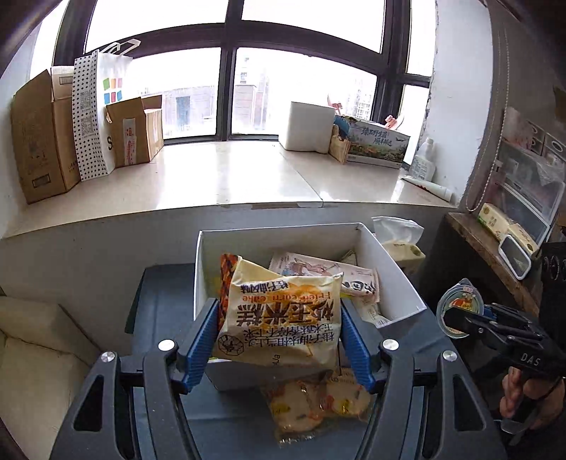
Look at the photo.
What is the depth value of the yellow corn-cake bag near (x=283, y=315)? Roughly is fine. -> 10cm
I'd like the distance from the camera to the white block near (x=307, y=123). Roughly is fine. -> 65cm
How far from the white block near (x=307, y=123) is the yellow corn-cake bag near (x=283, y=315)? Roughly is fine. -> 72cm
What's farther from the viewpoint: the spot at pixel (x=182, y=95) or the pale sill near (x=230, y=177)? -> The spot at pixel (x=182, y=95)
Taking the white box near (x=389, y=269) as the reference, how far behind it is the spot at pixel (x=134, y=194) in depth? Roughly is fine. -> 6cm
